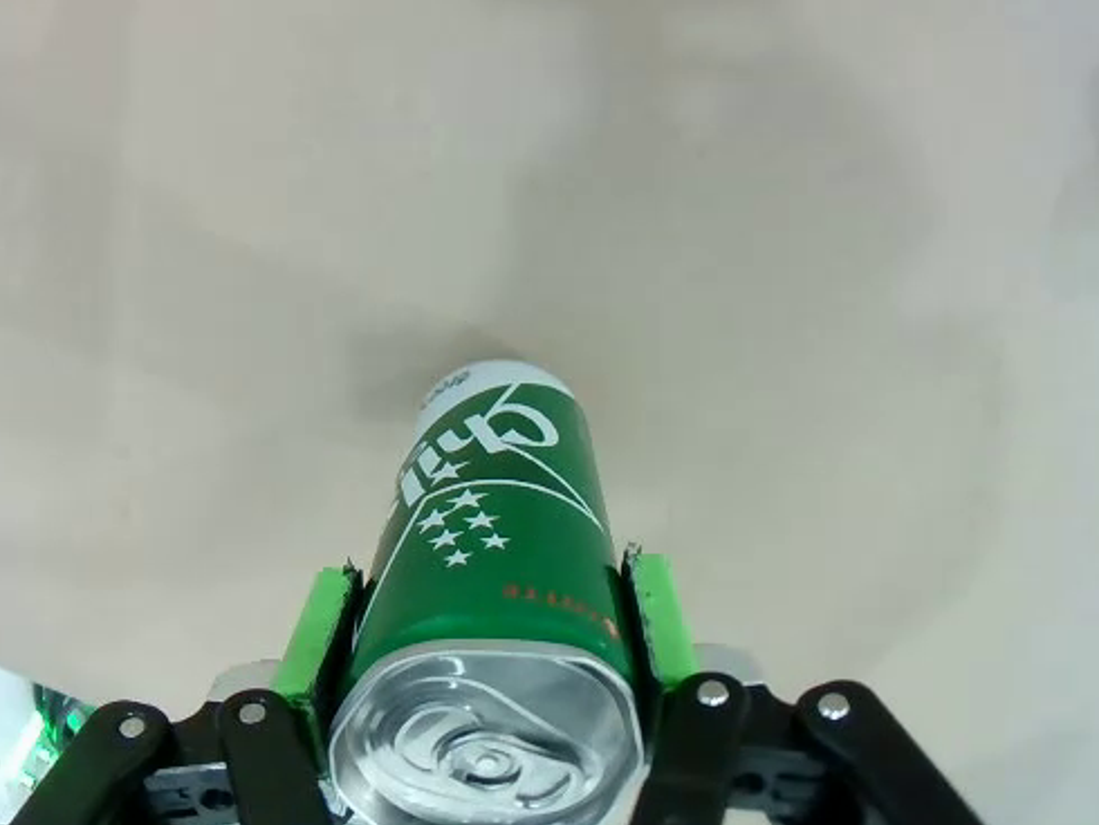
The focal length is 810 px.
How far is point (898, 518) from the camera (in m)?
0.252
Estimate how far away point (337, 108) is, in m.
0.218
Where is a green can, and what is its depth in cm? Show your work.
Location: (501, 541)
Edge pixels: (368, 603), (622, 603)
Apparent size = 622 − 368 = 254 px
Physical size ≈ 3.9 cm
Distance from the camera = focal length × physical size ÷ apparent size = 810 × 3.9 ÷ 254 = 12.4 cm
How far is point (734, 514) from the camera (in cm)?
25.6
